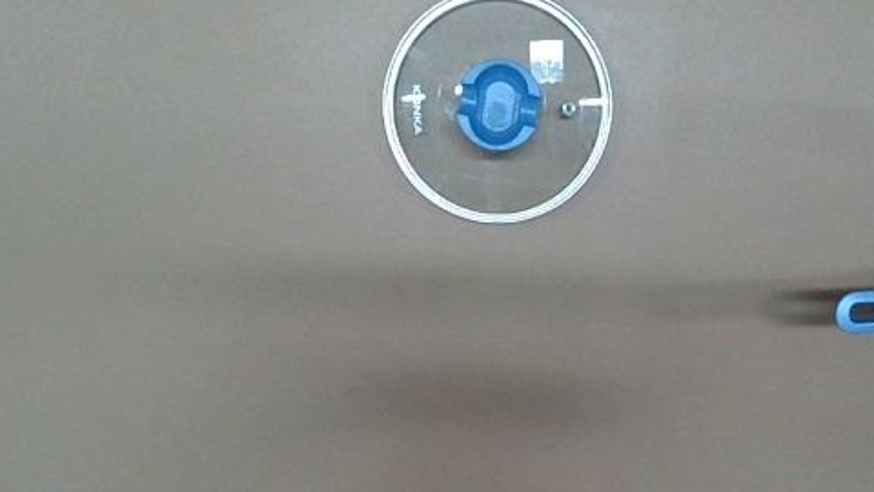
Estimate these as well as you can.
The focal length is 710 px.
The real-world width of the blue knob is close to five centimetres.
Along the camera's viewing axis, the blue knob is forty-nine centimetres out.
